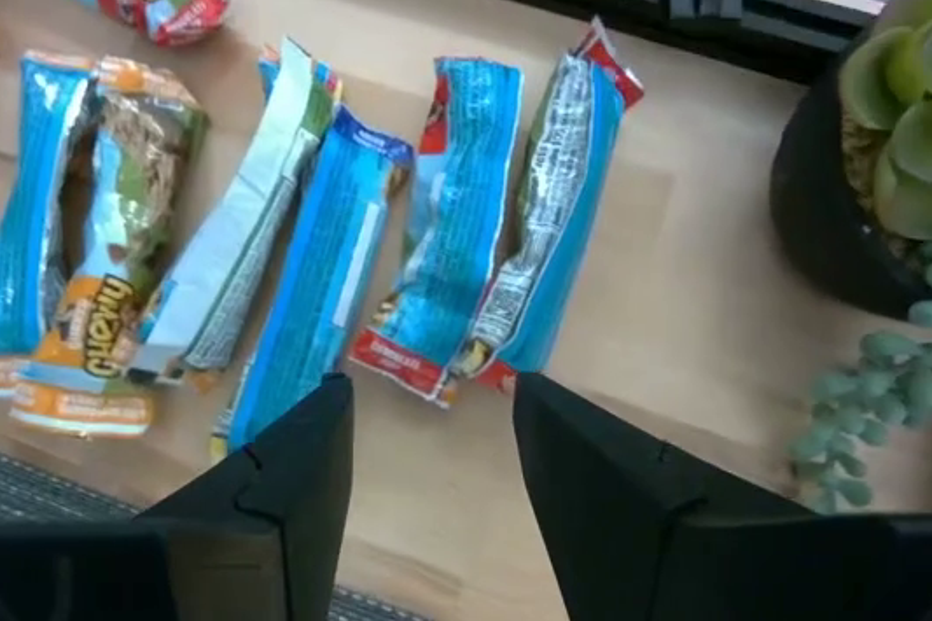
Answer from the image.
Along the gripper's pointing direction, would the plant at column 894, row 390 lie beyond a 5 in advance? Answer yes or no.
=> No
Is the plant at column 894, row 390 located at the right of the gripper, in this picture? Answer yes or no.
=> Yes
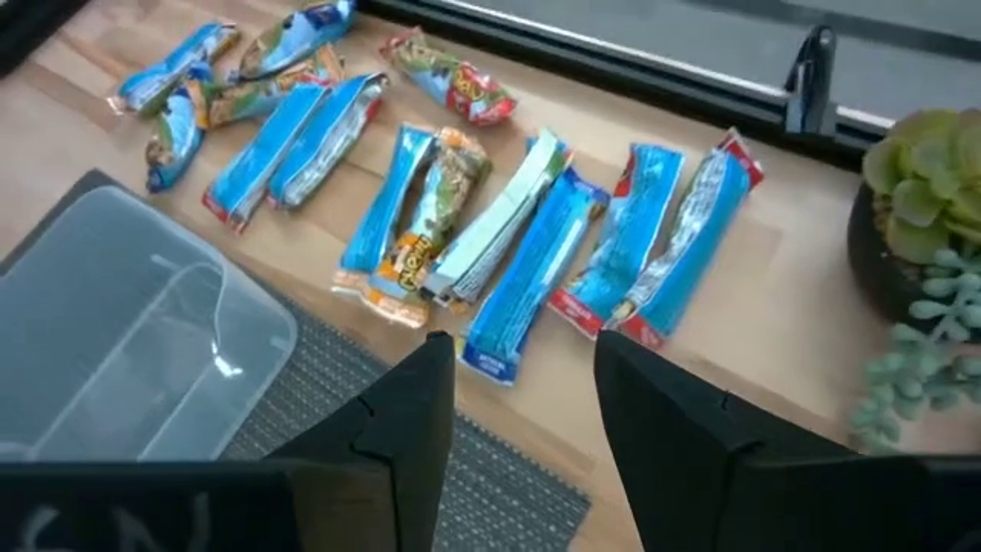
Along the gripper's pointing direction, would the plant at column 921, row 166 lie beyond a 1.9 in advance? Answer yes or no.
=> Yes
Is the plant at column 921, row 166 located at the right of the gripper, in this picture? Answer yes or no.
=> Yes
